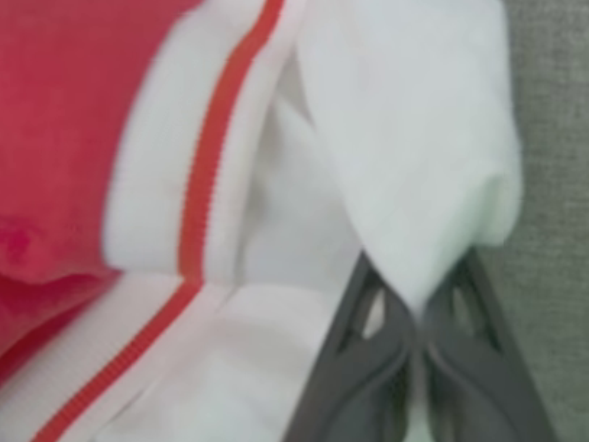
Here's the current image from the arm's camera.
From the camera's viewpoint, the farther of pixel (x=544, y=203) and pixel (x=350, y=351) is pixel (x=544, y=203).
The real-world distance between pixel (x=544, y=203) and pixel (x=536, y=254) is approximately 9mm.
Between pixel (x=355, y=364) and pixel (x=552, y=15), the distance is 81mm.
Pixel (x=553, y=248) is more remote from the camera than pixel (x=355, y=364) by 45mm.
Of pixel (x=536, y=254) and pixel (x=424, y=54), the one in front from the camera's view is pixel (x=424, y=54).
The distance from the camera to pixel (x=552, y=15) is 123mm.
